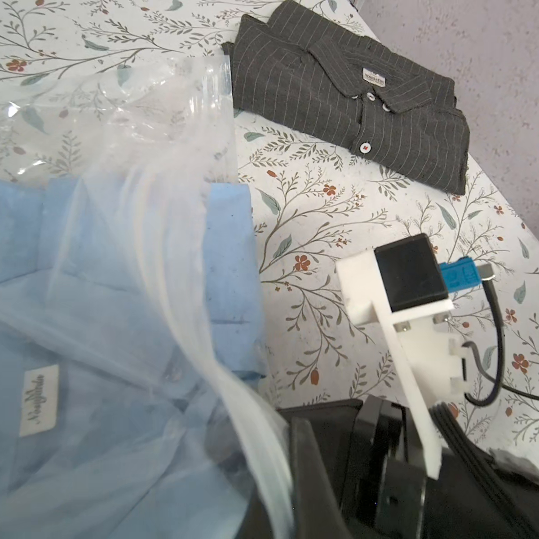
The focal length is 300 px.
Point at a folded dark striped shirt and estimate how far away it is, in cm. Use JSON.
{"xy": [353, 103], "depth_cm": 35.8}
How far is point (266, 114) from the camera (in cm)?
32.9
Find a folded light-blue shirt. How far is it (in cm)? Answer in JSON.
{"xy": [41, 350], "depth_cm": 18.2}
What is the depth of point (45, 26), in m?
0.305
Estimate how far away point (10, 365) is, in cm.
17.6
